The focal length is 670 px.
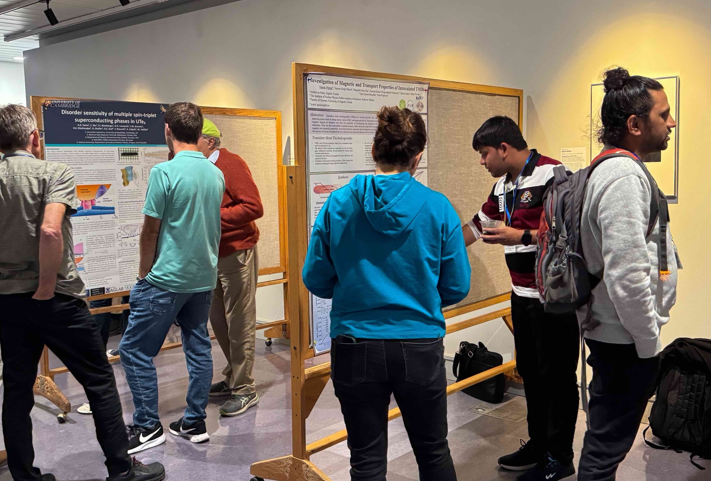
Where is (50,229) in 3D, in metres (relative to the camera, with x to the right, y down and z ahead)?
(-1.16, -0.04, 2.57)

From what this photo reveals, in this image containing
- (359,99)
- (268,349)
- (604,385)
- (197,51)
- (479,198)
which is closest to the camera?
(604,385)

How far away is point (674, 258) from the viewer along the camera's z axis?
2025 mm

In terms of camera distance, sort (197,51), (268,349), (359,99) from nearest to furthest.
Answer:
(359,99) < (268,349) < (197,51)

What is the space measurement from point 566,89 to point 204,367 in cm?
265

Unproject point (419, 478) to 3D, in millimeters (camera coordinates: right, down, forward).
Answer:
(264, 981, 2753)

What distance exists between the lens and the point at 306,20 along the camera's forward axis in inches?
212

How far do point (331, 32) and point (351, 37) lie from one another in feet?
0.73

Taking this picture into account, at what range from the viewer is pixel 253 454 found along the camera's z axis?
335 cm

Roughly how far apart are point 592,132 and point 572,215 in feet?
7.11

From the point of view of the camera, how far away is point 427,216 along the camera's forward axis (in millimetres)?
2022

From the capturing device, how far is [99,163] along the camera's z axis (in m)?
3.98

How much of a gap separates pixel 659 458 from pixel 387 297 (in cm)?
205

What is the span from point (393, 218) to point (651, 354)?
84cm

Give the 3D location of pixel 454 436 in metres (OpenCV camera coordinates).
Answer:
(0.53, 1.04, 3.54)

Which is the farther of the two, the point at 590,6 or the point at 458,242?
the point at 590,6

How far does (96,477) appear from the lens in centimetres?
315

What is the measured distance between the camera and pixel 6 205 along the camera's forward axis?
2.61 m

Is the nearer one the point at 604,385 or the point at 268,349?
the point at 604,385

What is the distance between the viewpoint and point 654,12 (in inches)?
144

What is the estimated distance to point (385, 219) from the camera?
1.98 meters

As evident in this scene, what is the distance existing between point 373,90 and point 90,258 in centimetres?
215

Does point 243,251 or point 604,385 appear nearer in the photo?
point 604,385
